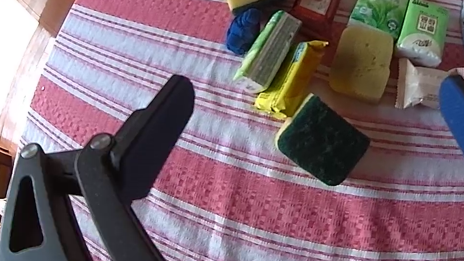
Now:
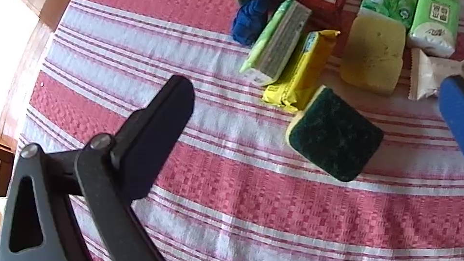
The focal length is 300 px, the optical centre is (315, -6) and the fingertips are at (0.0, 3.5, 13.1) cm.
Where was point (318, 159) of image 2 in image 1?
[306, 164]
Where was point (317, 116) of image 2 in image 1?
[304, 122]
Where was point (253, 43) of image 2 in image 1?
[245, 53]
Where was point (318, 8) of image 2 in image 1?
[309, 19]
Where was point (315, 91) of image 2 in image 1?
[303, 99]
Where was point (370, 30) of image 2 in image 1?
[359, 41]
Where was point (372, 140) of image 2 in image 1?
[357, 146]
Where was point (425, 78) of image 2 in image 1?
[411, 88]
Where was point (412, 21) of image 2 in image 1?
[400, 32]
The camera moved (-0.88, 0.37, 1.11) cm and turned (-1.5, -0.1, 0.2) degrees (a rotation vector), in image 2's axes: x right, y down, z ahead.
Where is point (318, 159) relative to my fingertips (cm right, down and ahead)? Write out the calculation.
Match in image 1: (306, 164)
Lens distortion: too large to triangulate
Estimated depth ~ 19.2 cm
Right of the camera ~ 0.2 cm
Down from the camera ~ 11.9 cm
From the fingertips = (right, down, depth) - fingertips = (0.2, 11.9, 19.2) - (0.0, 3.5, 13.1) = (0.2, 8.4, 6.1) cm
Between the fingers? no
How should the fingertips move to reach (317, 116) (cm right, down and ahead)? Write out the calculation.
Match in image 1: (304, 122)
Lens distortion: small
Corrected for the turn = (304, 122) rotated by (1.5, 0.1, -0.2) degrees = (305, 113)
Parallax in x = 305 - 317 = -12 px
Pixels from centre = 305 - 315 = -10 px
Depth = (focal length * move right - pixels from centre * move ahead) / parallax = (300 * (-0.88) - (-10) * 1.11) / (-12) = (-264 - (-11.1)) / (-12) = -252.9 / (-12) = 21.1 cm
Right of the camera ~ 0.1 cm
Down from the camera ~ 9.1 cm
From the fingertips = (right, down, depth) - fingertips = (0.1, 9.1, 21.1) - (0.0, 3.5, 13.1) = (0.1, 5.6, 8.0) cm
Between the fingers? no
